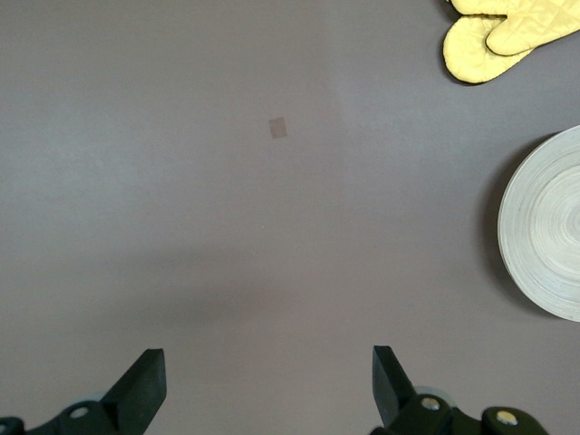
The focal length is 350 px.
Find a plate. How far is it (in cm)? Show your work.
Pixel: (538, 224)
Edge pixels: (539, 147), (539, 304)
Size in pixels = 304 − 147 = 157 px
True size ≈ 23.7 cm
Depth = focal length × true size / size in pixels = 350 × 23.7 / 157 = 52.8 cm
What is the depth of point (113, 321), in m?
0.595
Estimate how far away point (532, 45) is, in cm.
49.8
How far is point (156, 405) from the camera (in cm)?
13.8
